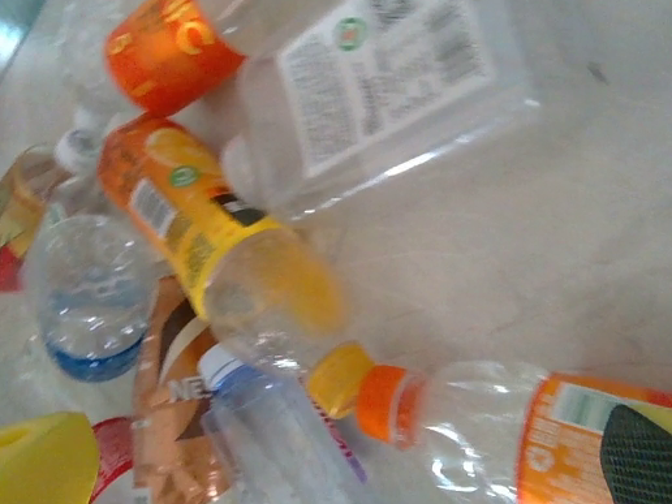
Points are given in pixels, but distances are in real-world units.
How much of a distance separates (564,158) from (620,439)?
5.35 inches

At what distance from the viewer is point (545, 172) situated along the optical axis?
202mm

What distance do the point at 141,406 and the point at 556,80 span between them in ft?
0.85

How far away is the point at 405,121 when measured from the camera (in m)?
0.18

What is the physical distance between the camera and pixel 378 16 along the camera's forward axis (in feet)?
0.62

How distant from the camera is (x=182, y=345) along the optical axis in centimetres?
29.1

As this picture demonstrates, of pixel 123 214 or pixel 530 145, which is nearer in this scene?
pixel 530 145

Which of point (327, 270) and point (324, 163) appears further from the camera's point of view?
point (327, 270)

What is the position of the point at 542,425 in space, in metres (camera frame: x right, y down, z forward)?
(0.062, 0.052, 0.152)

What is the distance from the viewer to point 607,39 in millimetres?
187

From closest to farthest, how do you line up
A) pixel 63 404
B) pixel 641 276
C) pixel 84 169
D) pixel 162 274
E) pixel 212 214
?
pixel 641 276 → pixel 212 214 → pixel 162 274 → pixel 84 169 → pixel 63 404

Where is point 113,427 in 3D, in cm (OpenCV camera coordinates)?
(-14.9, 11.8, 34.5)

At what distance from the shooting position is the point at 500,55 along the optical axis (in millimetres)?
160

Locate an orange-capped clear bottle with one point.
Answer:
(503, 438)

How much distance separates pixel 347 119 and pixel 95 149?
0.25 m

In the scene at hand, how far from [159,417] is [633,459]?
0.807 ft

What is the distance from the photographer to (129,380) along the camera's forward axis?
39.4 cm

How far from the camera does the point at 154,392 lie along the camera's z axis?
11.06 inches
